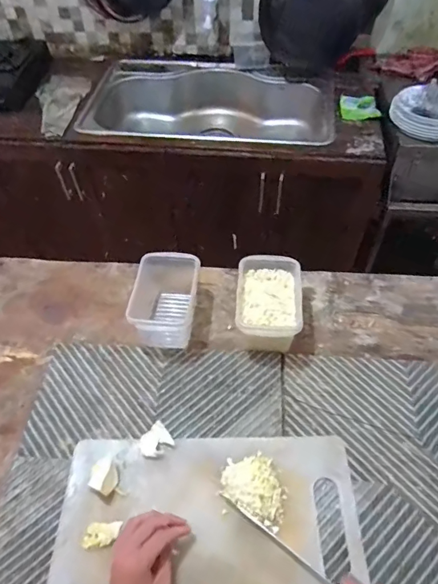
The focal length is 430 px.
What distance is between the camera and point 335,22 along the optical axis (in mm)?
1387

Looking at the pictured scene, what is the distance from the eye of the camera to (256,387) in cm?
69.9

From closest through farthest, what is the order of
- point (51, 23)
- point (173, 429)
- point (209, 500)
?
point (209, 500) < point (173, 429) < point (51, 23)

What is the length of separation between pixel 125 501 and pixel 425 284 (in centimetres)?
64.2

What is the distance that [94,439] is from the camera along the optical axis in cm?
64.9

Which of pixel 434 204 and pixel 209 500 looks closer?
pixel 209 500

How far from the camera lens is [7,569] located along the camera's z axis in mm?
553

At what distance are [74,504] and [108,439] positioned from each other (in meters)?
0.097

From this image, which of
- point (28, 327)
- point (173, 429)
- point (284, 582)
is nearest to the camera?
point (284, 582)

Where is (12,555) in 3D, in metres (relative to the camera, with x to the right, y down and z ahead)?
(-0.272, 0.347, 0.563)

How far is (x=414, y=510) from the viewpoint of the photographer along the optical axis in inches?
22.51

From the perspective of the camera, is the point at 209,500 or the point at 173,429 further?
the point at 173,429

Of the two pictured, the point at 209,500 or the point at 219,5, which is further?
the point at 219,5

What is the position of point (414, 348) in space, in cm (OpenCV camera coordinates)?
(33.2, 9.5, 72.6)

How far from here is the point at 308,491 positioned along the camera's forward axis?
593 mm

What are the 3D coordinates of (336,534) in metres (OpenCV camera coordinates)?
(0.155, 0.320, 0.562)

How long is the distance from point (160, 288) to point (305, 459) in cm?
40.7

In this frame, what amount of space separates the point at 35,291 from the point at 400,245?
3.600 feet

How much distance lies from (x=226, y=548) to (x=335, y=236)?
1.059m

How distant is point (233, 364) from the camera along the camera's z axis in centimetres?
72.5

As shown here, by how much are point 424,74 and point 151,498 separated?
59.59 inches

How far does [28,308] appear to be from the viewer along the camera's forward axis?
2.666ft

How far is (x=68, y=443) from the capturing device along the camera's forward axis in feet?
2.128
